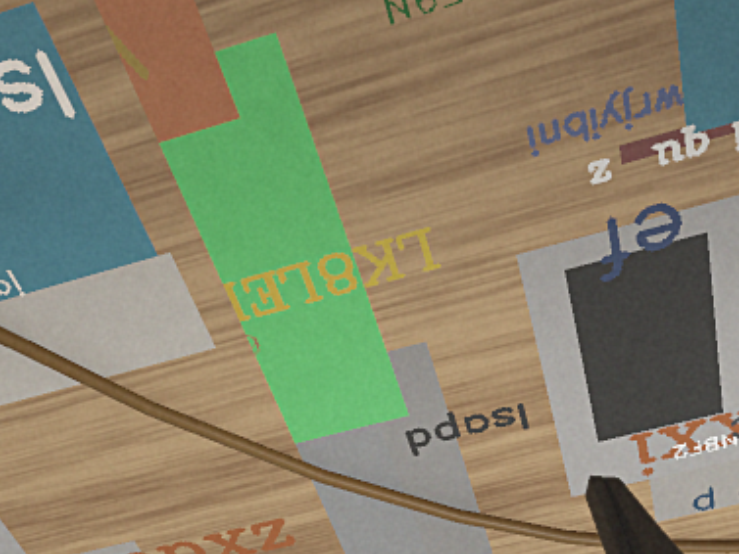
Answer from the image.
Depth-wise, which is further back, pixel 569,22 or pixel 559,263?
pixel 559,263
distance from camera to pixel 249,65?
~0.175 meters
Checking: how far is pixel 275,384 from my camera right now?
~0.225 meters
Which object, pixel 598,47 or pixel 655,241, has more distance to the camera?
pixel 655,241
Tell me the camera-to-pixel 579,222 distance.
~0.202 meters
